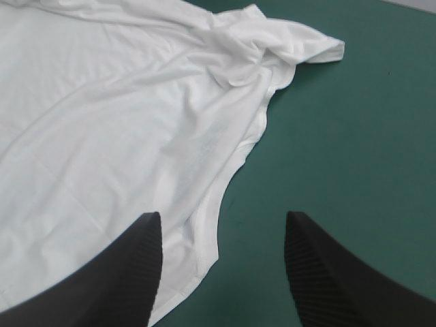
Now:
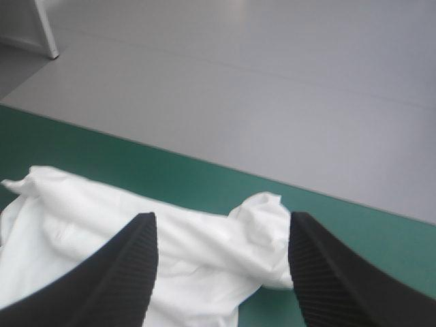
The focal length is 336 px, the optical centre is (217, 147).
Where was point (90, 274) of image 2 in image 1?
on the gripper
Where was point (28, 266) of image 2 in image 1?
[69, 73]
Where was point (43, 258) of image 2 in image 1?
[84, 65]
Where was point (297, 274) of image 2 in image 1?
on the gripper
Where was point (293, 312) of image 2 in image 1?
[358, 123]
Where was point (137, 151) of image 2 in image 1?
out of view
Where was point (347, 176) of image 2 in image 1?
out of view
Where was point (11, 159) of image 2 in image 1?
out of view
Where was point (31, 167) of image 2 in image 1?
out of view
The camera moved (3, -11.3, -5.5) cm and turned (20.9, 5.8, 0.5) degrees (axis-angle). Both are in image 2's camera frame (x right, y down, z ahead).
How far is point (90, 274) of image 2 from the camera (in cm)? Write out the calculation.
Match in image 1: it moves with the camera, so can't triangulate
Estimated depth ≈ 8.0 cm
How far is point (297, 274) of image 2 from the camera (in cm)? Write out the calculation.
Match in image 1: it moves with the camera, so can't triangulate
Estimated depth ≈ 11.3 cm
